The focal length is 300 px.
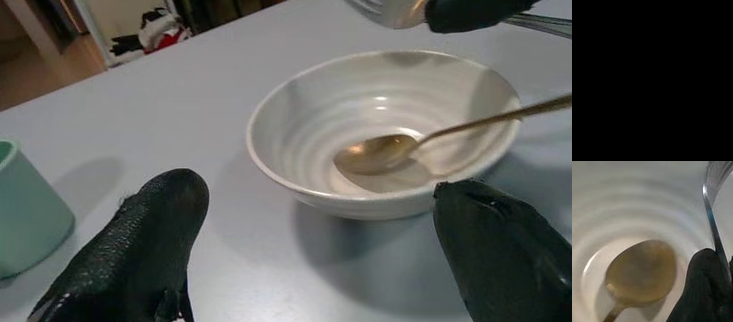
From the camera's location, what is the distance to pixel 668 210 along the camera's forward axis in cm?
20.0

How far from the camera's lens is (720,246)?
0.097 meters

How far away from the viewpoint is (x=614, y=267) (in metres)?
0.179

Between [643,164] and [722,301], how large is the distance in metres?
0.141

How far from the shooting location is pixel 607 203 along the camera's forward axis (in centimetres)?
19.7

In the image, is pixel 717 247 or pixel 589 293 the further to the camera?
pixel 589 293

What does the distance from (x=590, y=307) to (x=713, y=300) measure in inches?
4.94

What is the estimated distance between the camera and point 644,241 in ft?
0.652

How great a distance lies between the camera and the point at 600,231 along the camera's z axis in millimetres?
197

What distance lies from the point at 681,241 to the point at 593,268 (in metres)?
0.057

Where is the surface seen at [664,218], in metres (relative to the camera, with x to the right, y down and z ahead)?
(0.008, -0.015, 0.200)

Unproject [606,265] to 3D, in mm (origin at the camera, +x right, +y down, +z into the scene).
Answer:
(-28, 15, 192)

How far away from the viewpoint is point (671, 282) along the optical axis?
0.178 meters

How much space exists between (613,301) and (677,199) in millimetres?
75

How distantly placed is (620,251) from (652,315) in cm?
4.5

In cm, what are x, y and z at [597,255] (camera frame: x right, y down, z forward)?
(-3.3, 0.9, 19.5)

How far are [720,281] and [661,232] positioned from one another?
0.128 meters

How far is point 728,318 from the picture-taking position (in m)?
0.064

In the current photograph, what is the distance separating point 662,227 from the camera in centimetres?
20.0
